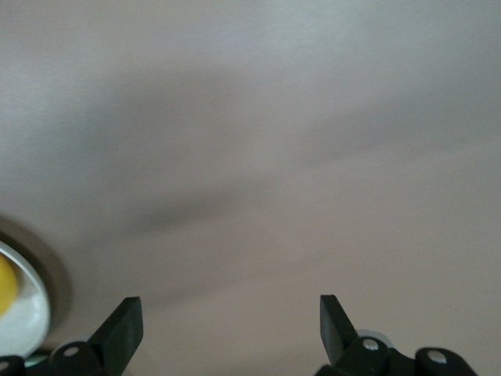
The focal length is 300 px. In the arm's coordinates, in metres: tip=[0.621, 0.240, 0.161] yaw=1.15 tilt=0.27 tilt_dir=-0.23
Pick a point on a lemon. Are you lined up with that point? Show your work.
Lemon: pixel (4, 285)
Where the gripper would land: (231, 191)
Gap right in the picture: about -0.233 m
Gap up in the picture: about -0.084 m
Picture right, in the arm's axes = (cos(yaw), sin(yaw)) = (cos(1.15), sin(1.15)) = (0.408, 0.913)
Picture up, in the arm's axes = (-sin(yaw), cos(yaw)) = (-0.913, 0.408)
Move = gap right * picture right + gap up * picture up = -0.233 * (0.408, 0.913) + (-0.084) * (-0.913, 0.408) = (-0.018, -0.247) m
New position = tip + move = (0.621, 0.240) + (-0.018, -0.247) = (0.603, -0.007) m
Length of the move = sqrt((-0.018)^2 + (-0.247)^2) = 0.248 m
Lined up (within 0.02 m)? 0.248 >= 0.02, so no
